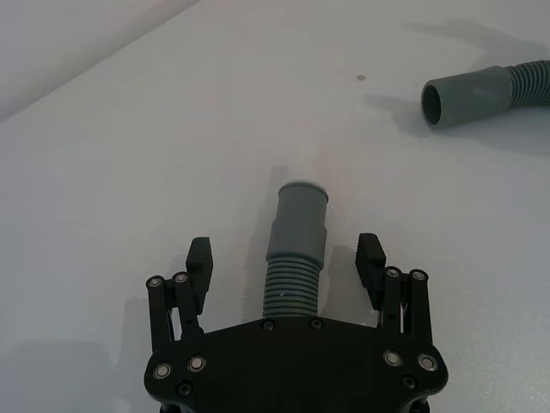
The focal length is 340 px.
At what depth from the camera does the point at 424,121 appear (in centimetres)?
20.5

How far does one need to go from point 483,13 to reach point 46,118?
1.099ft

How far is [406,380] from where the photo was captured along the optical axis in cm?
9.3

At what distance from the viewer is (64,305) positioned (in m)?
0.169

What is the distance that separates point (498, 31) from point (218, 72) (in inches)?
8.05

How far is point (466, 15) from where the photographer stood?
254 mm

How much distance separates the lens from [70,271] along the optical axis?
17.9cm

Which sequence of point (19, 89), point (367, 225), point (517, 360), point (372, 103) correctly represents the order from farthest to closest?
point (19, 89), point (372, 103), point (367, 225), point (517, 360)

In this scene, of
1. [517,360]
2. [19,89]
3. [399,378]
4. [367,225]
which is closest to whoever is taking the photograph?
[399,378]

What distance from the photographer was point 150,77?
0.845ft

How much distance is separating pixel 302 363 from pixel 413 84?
19.4cm

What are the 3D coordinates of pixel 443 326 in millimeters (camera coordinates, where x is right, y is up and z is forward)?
(71, -54, 144)

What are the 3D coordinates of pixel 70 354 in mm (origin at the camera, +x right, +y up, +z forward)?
(-96, -71, 156)

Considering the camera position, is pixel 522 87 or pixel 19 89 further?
pixel 19 89

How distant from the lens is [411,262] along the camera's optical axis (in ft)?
0.526

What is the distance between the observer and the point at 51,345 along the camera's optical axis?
0.159 m

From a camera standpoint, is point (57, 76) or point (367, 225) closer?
point (367, 225)

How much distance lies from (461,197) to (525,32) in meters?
0.155

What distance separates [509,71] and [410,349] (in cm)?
16.2

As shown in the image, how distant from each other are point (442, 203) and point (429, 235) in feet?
0.067

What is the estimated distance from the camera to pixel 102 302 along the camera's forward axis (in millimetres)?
168

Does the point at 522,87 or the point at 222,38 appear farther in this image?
the point at 222,38

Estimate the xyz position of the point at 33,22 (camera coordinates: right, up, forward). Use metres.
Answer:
(-0.178, 0.131, 0.246)
